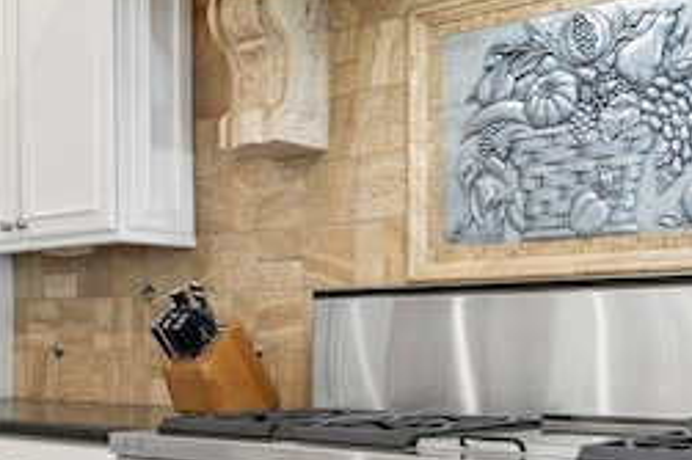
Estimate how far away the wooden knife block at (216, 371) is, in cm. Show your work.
Endpoints: (165, 382), (274, 383)
Physical span ~ 25.3 cm
Span in the image = sqrt((274 - 165)**2 + (383 - 382)**2) = 109 px
Focal length ~ 1120 px
Depth = focal length * physical span / span in the image = 1120 * 25.3 / 109 = 260.0 cm
